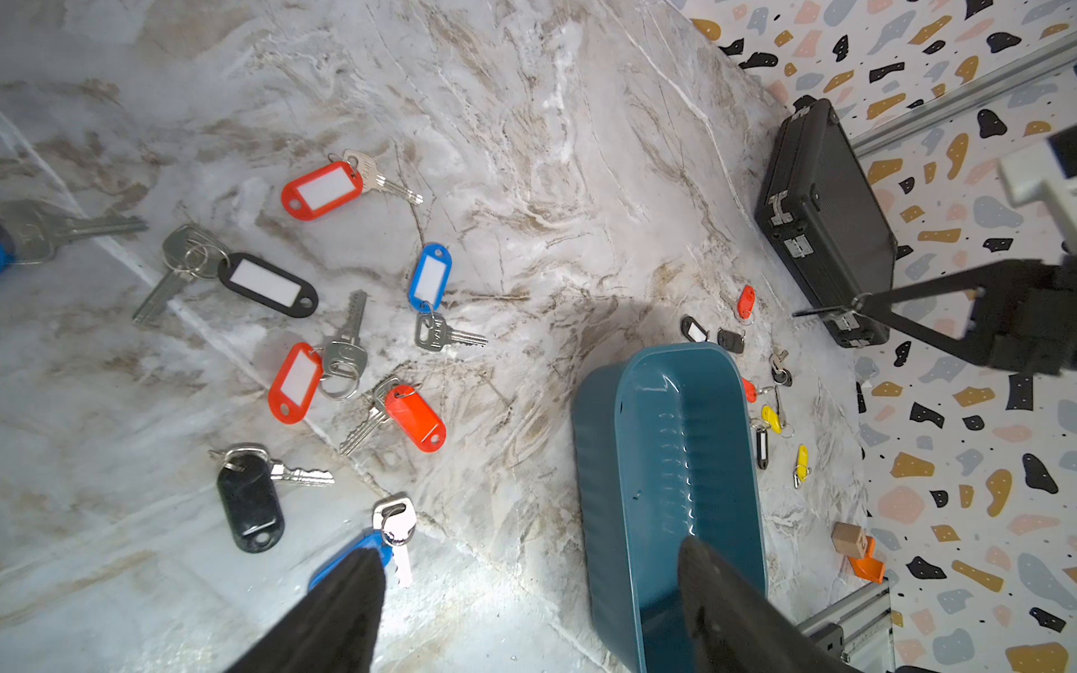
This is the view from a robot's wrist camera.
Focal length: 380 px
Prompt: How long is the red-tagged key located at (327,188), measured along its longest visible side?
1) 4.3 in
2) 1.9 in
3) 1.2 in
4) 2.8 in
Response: 2

